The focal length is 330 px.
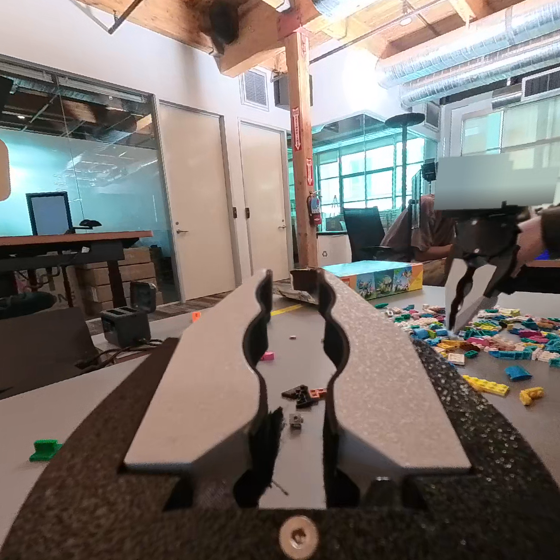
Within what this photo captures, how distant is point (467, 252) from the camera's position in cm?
44.8

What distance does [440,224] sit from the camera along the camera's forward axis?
197.1 cm

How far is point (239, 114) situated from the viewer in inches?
192.80

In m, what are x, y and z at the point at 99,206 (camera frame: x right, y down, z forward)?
(-1.905, -0.755, 3.727)

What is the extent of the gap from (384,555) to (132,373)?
0.067 metres

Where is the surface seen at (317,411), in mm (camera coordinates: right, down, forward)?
(34, 118, 285)

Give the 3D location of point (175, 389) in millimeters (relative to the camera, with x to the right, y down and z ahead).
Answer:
(-24, 26, 78)

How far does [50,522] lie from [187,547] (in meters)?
0.025

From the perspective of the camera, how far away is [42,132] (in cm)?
337.2

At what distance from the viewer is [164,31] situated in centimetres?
401.3

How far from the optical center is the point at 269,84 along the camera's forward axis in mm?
5267

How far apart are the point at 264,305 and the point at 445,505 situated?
7.6cm

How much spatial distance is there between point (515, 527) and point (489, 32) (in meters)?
5.412

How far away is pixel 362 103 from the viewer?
485.0cm

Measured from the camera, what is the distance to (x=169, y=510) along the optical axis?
55 mm

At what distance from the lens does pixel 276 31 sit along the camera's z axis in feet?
12.862

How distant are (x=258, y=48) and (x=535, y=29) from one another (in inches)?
121.92
